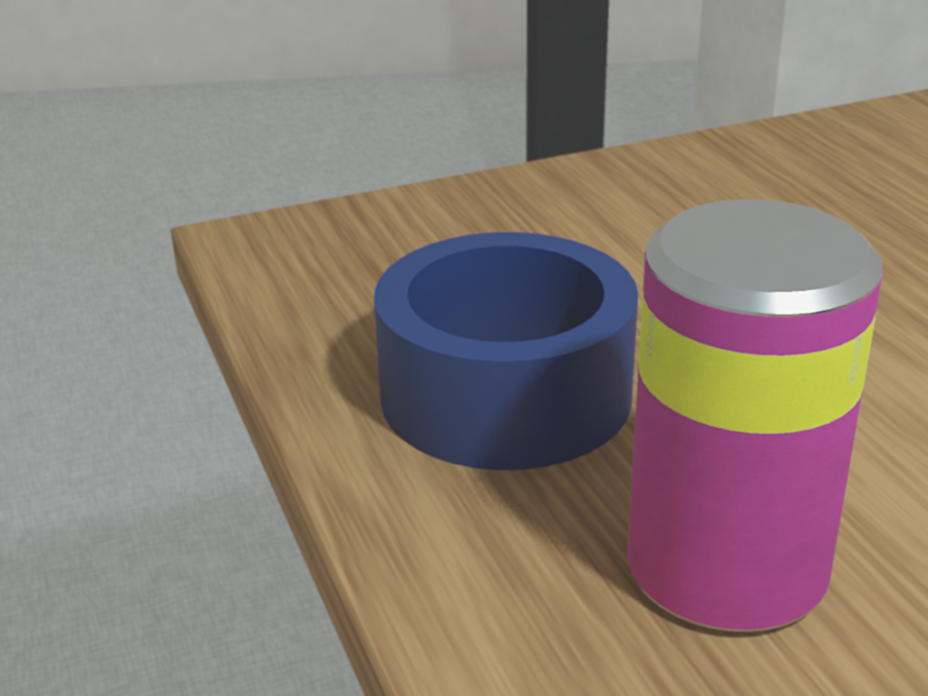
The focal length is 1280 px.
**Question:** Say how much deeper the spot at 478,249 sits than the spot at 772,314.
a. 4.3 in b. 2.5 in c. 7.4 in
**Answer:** c

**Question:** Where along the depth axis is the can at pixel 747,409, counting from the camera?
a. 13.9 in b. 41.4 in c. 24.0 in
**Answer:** a

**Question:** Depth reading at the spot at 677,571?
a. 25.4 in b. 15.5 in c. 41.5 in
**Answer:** b

